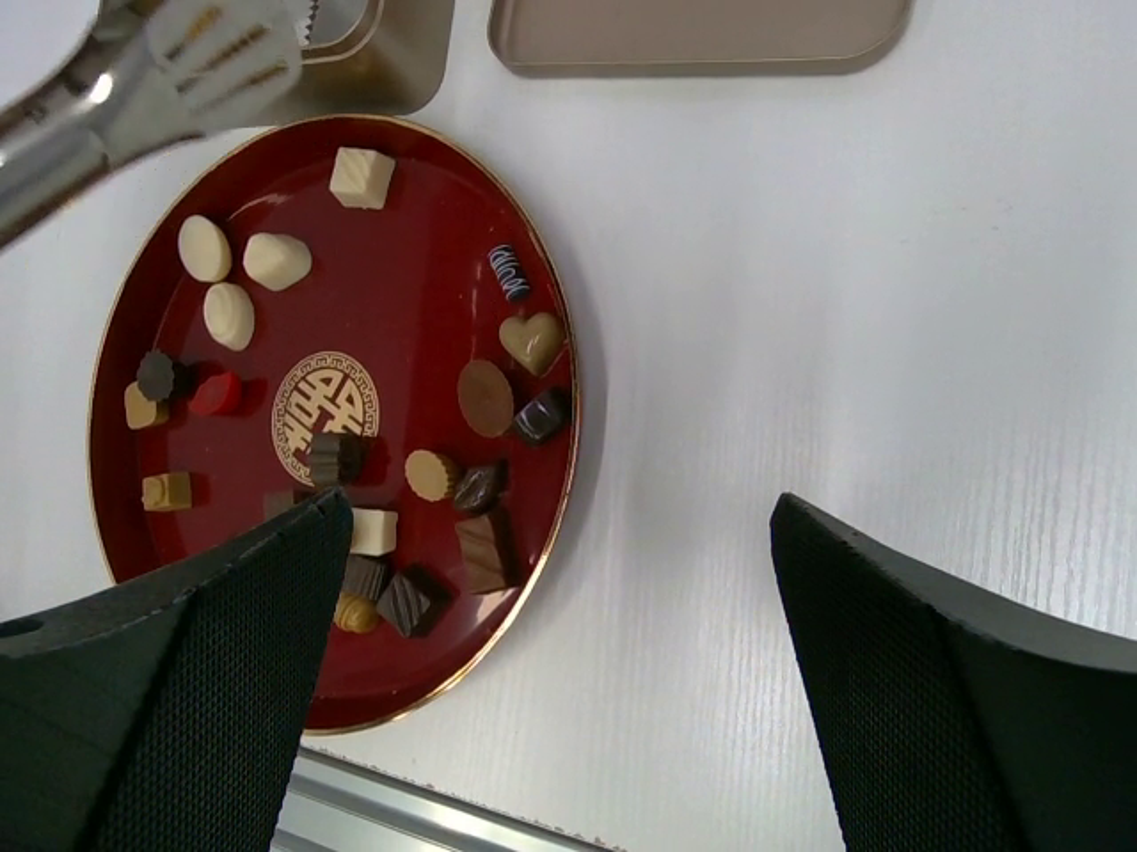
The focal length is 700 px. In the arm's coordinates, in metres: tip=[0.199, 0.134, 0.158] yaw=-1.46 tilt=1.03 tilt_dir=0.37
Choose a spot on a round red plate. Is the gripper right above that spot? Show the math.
Round red plate: pixel (409, 267)
Going straight down, the gripper lands at: (707, 505)
Error right in the image ≈ -0.145 m
Error up in the image ≈ 0.117 m
Image right, in the arm's axes = (cos(yaw), sin(yaw)) = (cos(-1.46), sin(-1.46)) = (0.111, -0.994)
Image up, in the arm's axes = (-sin(yaw), cos(yaw)) = (0.994, 0.111)
Move = error right × image right + error up × image up = -0.145 × (0.111, -0.994) + 0.117 × (0.994, 0.111) = (0.100, 0.157) m
Target = tip + move = (0.199, 0.134) + (0.100, 0.157) = (0.299, 0.291) m
Length of the move = √(0.100² + 0.157²) = 0.186 m
Lined up (within 0.02 m)? 0.186 ≥ 0.02, so no
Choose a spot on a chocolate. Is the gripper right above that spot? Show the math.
Chocolate: pixel (482, 396)
Going straight down, the gripper lands at: (707, 505)
Error right in the image ≈ -0.093 m
Error up in the image ≈ 0.047 m
Image right, in the arm's axes = (cos(yaw), sin(yaw)) = (cos(-1.46), sin(-1.46)) = (0.111, -0.994)
Image up, in the arm's axes = (-sin(yaw), cos(yaw)) = (0.994, 0.111)
Move = error right × image right + error up × image up = -0.093 × (0.111, -0.994) + 0.047 × (0.994, 0.111) = (0.036, 0.098) m
Target = tip + move = (0.199, 0.134) + (0.036, 0.098) = (0.235, 0.232) m
Length of the move = √(0.036² + 0.098²) = 0.104 m
Lined up (within 0.02 m)? 0.104 ≥ 0.02, so no
